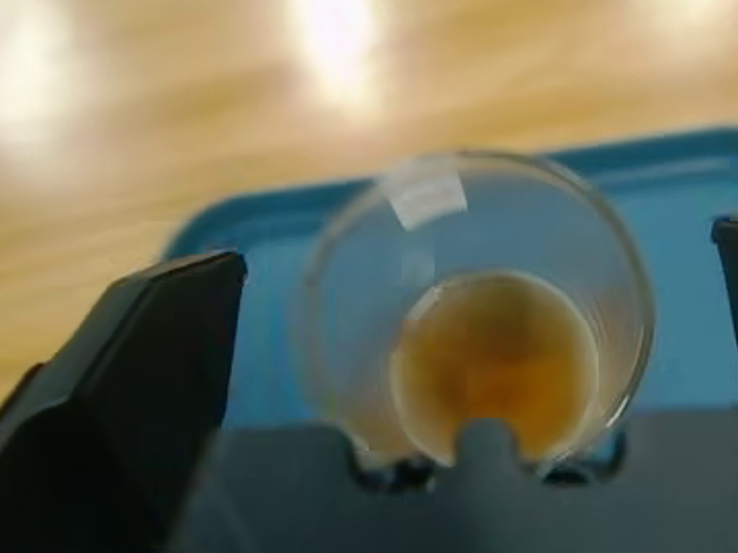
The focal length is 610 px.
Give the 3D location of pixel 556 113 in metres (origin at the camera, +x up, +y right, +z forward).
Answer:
(0.063, 0.071, 0.227)

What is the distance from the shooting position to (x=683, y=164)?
0.659ft

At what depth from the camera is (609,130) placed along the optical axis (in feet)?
0.715

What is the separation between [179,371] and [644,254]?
0.515ft

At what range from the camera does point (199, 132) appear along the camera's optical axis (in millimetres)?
273

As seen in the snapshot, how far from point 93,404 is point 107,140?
23.2 centimetres

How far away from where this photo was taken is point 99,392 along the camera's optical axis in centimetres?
8.1

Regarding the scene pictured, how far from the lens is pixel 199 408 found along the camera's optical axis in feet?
0.332

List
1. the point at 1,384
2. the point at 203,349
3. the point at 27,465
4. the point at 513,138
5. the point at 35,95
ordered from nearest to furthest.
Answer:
the point at 27,465
the point at 203,349
the point at 513,138
the point at 1,384
the point at 35,95

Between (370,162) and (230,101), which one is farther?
(230,101)

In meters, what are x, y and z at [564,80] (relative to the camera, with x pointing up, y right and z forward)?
(0.077, 0.076, 0.231)

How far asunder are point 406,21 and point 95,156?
0.472 feet

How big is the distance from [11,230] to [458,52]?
0.654 ft

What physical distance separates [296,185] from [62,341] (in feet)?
0.344

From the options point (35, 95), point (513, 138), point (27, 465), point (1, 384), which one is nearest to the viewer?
point (27, 465)

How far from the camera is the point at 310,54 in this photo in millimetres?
271

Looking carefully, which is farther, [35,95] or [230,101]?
[35,95]

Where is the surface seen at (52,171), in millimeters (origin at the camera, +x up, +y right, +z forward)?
(45, -132, 288)

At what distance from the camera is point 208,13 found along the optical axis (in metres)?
0.297

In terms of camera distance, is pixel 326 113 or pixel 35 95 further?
pixel 35 95

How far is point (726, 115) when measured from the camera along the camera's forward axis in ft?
0.674

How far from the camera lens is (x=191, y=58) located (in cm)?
28.9
